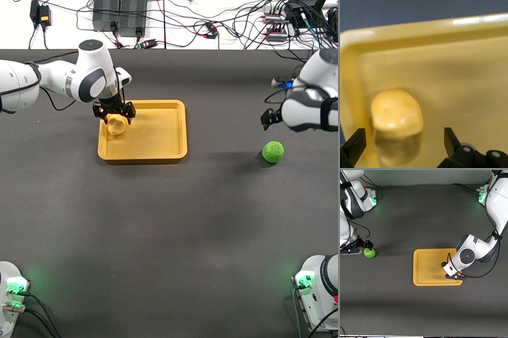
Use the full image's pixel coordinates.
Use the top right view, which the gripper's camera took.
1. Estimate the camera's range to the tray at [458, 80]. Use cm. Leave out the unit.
19.7
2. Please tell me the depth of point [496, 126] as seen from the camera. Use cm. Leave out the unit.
22.7
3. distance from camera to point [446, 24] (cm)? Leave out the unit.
15.6
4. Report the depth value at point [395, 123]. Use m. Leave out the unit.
0.144
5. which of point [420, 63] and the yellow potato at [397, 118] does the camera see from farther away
point [420, 63]
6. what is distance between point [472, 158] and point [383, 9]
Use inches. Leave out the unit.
7.1
